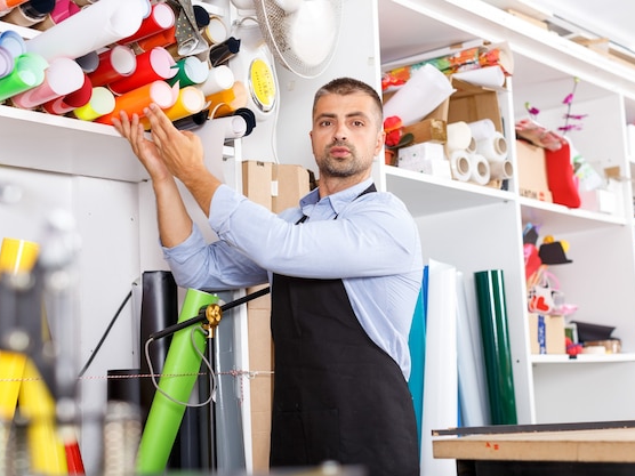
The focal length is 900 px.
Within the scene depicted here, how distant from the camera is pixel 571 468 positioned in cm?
163

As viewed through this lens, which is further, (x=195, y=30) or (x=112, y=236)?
(x=112, y=236)

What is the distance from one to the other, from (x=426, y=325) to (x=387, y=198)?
25.8 inches

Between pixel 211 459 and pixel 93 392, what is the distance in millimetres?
406

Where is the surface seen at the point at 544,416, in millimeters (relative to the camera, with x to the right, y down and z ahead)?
(914, 719, 3626)

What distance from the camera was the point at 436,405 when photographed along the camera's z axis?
8.28ft

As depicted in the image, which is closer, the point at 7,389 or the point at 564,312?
the point at 7,389

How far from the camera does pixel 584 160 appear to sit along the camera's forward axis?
3.59 m

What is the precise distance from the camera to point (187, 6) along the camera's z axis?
1977 millimetres

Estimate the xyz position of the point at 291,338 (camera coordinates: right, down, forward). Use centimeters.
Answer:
(-6, 22, 200)

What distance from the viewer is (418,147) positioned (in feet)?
8.92

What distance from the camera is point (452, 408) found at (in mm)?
2529

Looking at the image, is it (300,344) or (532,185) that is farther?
(532,185)

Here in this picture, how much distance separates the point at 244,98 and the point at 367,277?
0.53 metres

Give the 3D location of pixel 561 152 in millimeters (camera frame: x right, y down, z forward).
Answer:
(920, -323, 3393)

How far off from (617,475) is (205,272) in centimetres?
101

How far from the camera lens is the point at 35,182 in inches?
88.4

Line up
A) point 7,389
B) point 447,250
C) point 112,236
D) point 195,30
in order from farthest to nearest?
point 447,250 > point 112,236 > point 195,30 > point 7,389

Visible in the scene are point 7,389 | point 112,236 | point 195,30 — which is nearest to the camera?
point 7,389

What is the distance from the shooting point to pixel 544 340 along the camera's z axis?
10.5ft

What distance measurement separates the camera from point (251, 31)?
227 cm

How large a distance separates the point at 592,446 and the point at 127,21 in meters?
1.16

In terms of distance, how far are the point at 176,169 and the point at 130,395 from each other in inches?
20.3
